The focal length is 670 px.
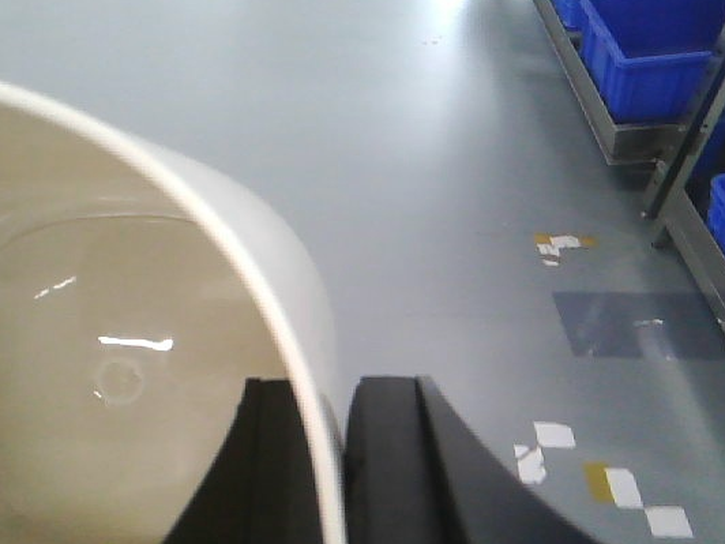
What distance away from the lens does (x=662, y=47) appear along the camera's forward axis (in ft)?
5.662

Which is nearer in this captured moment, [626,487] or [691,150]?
[626,487]

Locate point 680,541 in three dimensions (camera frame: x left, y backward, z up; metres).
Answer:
(-0.501, -1.113, -0.425)

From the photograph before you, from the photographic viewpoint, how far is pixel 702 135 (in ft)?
4.621

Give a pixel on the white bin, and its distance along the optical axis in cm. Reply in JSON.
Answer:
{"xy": [79, 345], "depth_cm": 18.0}

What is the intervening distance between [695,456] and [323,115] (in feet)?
4.097

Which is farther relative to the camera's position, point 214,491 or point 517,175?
point 517,175

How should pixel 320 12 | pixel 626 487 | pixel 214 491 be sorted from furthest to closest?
pixel 320 12
pixel 626 487
pixel 214 491

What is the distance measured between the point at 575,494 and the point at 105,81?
1.686 metres

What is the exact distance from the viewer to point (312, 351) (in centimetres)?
10.1

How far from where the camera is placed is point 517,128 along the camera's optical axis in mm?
1915

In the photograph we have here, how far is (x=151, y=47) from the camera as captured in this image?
84.65 inches

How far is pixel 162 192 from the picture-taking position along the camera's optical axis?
0.514 feet

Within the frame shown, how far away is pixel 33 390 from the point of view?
0.582 feet

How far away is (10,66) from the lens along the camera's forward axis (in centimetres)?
202.0

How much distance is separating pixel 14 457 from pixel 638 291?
58.61 inches

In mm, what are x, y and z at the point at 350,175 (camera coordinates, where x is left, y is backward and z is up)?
(28, -1738, 251)

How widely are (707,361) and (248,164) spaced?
113.9 centimetres
